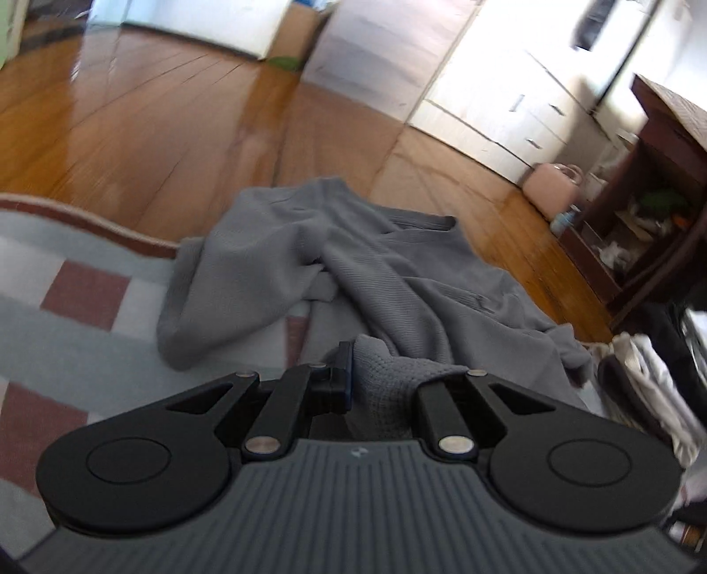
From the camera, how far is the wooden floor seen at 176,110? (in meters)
roughly 0.464 m
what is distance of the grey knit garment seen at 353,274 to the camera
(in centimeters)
roughly 31.1 cm
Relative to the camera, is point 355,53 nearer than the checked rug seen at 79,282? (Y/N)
N
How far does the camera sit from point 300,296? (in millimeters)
roughly 264 mm
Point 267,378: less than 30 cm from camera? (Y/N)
Y
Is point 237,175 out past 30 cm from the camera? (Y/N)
Y
